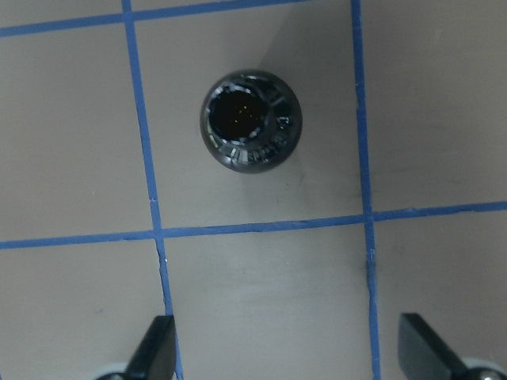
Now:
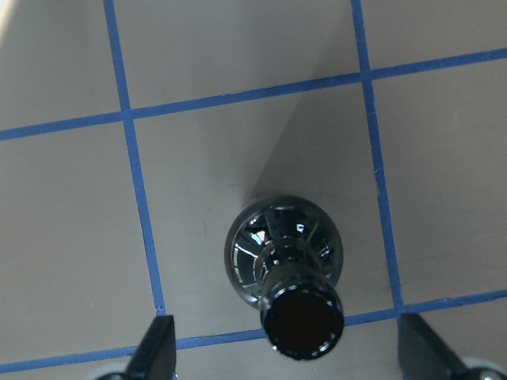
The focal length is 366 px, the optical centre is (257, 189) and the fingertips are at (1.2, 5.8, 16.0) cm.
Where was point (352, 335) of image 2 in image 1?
[322, 235]
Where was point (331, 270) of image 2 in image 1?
[287, 139]
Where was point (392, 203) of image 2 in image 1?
[369, 116]
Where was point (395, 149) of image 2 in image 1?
[377, 64]
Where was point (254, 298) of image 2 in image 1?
[229, 157]
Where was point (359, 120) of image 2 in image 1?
[344, 34]
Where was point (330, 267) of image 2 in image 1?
[287, 136]
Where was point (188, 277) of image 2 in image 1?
[180, 173]
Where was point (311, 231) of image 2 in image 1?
[276, 100]
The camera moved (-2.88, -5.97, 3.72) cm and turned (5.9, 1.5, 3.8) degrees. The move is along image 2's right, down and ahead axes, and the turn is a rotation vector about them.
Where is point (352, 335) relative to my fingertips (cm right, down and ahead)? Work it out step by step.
In image 1: (322, 235)
Lens distortion: small
With the camera's turn undone = (322, 235) rotated by (-5.9, -1.5, -3.8) degrees = (317, 269)
Shift in y = 269 − 335 = -66 px
Pixels from centre = 269 − 189 = 80 px
Depth = (focal length × move down − pixels from centre × move ahead) / shift = (366 × (-5.97) − 80 × 3.72) / (-66) = (-2185.02 − 297.6) / (-66) = -2482.62 / (-66) = 37.6 cm
Right of the camera = (x − centre x) × depth / focal length = (352 − 257) × 37.6 / 366 = 9.8 cm
Down from the camera = (y − centre y) × depth / focal length = (335 − 189) × 37.6 / 366 = 15.0 cm
Offset = (right, down, depth) − fingertips = (9.8, 15.0, 37.6) − (1.2, 5.8, 16.0) = (8.6, 9.2, 21.6) cm
If I closed now, would that point be between the fingertips? no
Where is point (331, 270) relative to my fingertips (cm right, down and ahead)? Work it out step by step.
In image 1: (287, 139)
Lens distortion: small
With the camera's turn undone = (287, 139) rotated by (-5.9, -1.5, -3.8) degrees = (275, 175)
Shift in y = 175 − 270 = -95 px
Pixels from centre = 175 − 189 = -14 px
Depth = (focal length × move down − pixels from centre × move ahead) / shift = (366 × (-5.97) − (-14) × 3.72) / (-95) = (-2185.02 − (-52.08)) / (-95) = -2132.94 / (-95) = 22.5 cm
Right of the camera = (x − centre x) × depth / focal length = (331 − 257) × 22.5 / 366 = 4.5 cm
Down from the camera = (y − centre y) × depth / focal length = (270 − 189) × 22.5 / 366 = 5.0 cm
Offset = (right, down, depth) − fingertips = (4.5, 5.0, 22.5) − (1.2, 5.8, 16.0) = (3.3, -0.8, 6.5) cm
If I closed now, would that point be between the fingertips? no
